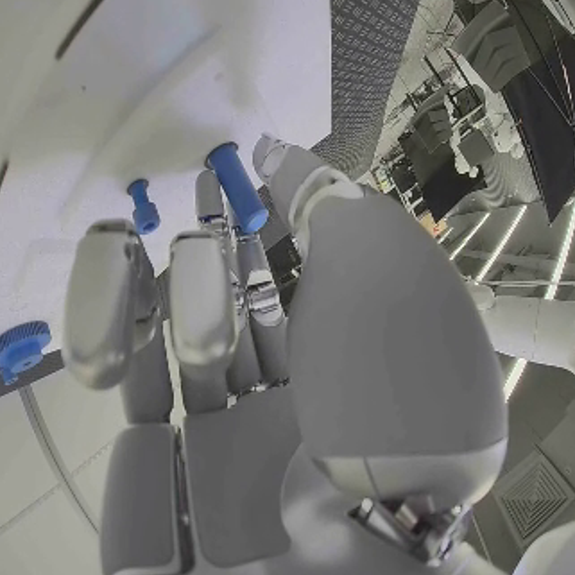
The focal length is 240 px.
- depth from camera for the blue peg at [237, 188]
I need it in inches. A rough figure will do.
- 5 inches
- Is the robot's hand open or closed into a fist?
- Partly open
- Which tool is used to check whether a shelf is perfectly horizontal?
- A spirit level
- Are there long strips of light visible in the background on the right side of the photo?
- Yes, several bright strips of light can be seen on the right.
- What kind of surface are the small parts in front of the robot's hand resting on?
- They are resting on a smooth, pale surface that looks like a white tabletop.
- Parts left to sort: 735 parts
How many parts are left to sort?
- There are 735 parts left to sort.
